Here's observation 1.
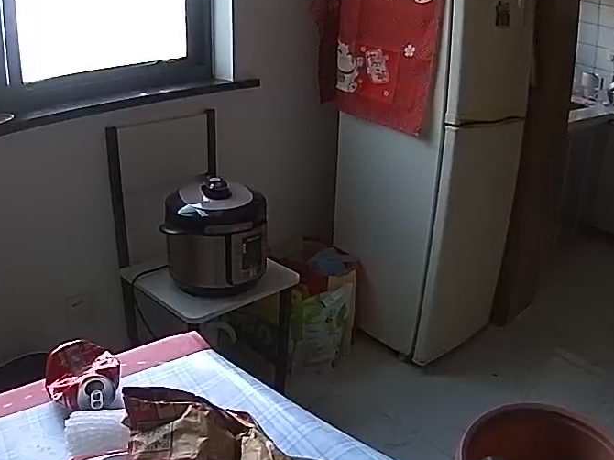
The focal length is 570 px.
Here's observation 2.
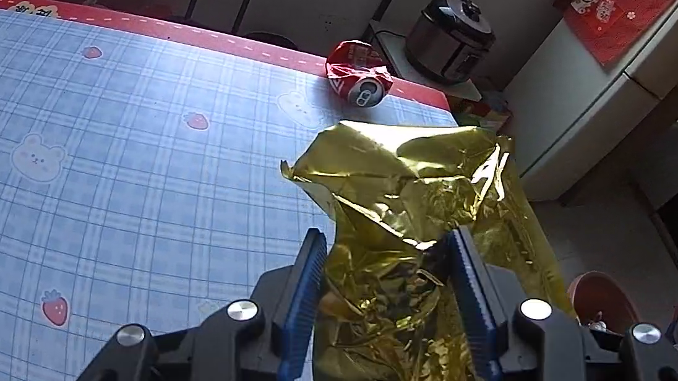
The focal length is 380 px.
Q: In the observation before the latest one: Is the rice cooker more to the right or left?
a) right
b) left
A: b)
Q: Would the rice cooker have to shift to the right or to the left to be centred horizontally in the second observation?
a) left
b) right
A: a)
